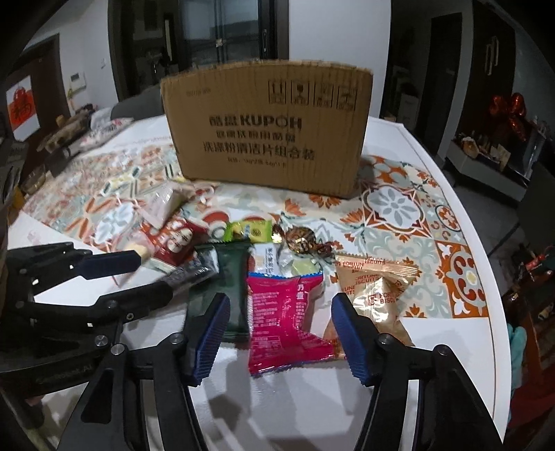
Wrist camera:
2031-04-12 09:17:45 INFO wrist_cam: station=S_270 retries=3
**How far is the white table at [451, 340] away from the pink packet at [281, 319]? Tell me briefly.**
Close to 0.153 meters.

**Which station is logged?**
The logged station is S_270.

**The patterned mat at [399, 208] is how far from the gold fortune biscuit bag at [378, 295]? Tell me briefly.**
Straight line: 0.160 meters.

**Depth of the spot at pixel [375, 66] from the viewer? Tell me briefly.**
Roughly 0.855 meters.

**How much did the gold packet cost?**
Can't tell from the photo.

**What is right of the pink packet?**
A shiny gold packet is next to it on the right.

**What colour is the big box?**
Brown.

